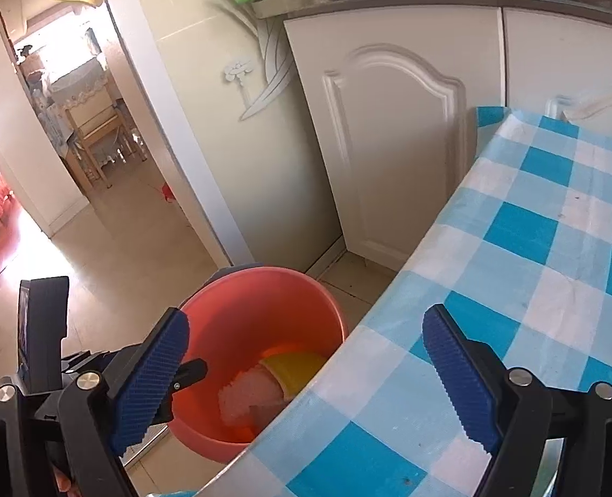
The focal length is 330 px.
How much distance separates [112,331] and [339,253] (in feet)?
3.031

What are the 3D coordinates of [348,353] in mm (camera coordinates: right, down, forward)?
(28, 69, 209)

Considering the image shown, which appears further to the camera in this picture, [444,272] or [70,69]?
[70,69]

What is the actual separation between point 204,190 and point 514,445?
641 mm

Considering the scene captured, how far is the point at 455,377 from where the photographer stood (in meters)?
0.087

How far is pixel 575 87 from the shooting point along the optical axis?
0.901 ft

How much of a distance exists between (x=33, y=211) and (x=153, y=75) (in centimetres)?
220.9

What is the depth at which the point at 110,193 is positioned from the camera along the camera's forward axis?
6.819ft

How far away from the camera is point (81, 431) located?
52mm

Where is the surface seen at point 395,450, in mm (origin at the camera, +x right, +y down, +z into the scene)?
(49, 114, 156)

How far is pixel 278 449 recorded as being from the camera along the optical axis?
0.172m

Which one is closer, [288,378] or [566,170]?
[566,170]

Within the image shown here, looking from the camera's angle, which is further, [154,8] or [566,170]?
[154,8]

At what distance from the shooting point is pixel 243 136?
0.677m

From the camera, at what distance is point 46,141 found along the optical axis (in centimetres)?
167.8

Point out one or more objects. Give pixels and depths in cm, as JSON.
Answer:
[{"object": "blue checked tablecloth", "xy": [576, 242], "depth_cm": 20.4}]

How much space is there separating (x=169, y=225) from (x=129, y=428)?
1.593 metres

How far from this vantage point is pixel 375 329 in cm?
21.4
